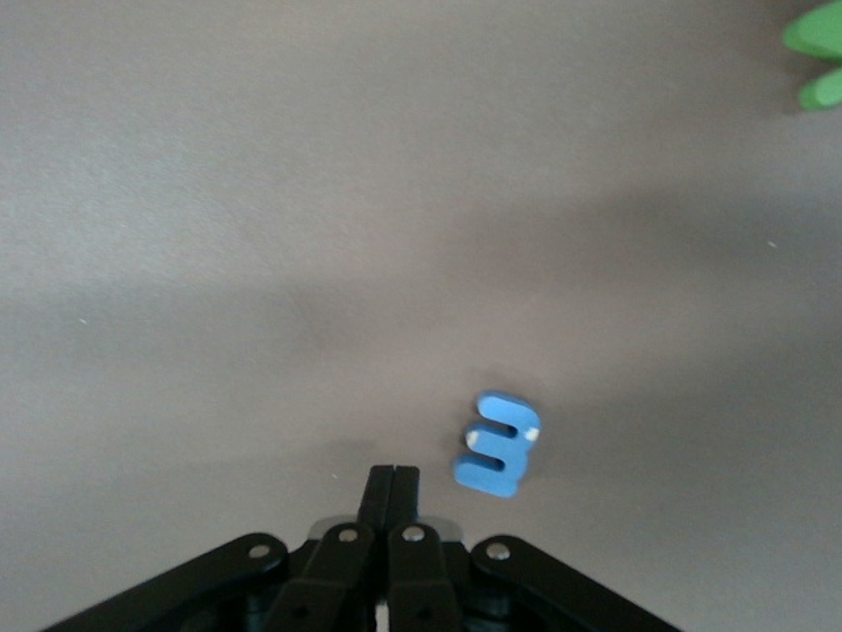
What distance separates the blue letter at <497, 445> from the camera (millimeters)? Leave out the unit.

186

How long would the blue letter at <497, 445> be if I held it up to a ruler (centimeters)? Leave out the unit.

3.8

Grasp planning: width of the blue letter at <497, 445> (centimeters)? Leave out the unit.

2.5

